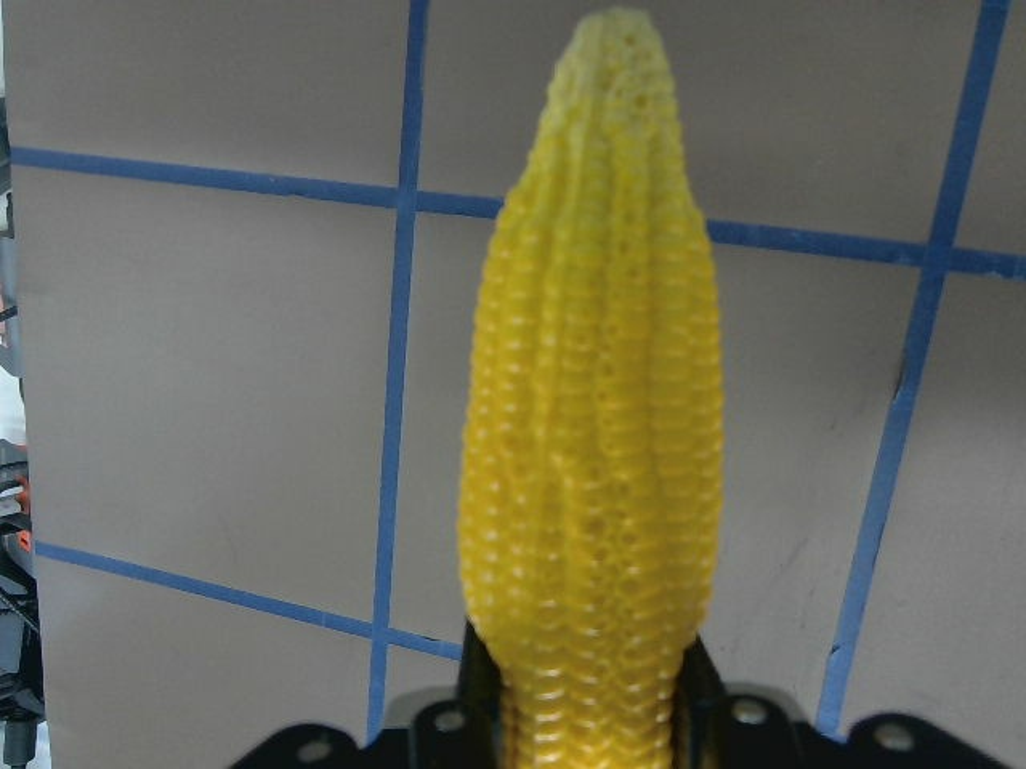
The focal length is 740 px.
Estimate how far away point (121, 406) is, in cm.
42.6
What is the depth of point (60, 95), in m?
0.39
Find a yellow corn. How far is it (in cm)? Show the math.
Location: (589, 489)
Edges: (472, 389), (720, 389)
Apparent span = 720 - 472 = 248 px
True span ≈ 4.0 cm
Distance from the camera = focal length × true span / apparent span = 740 × 4.0 / 248 = 11.9 cm
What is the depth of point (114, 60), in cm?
38.0
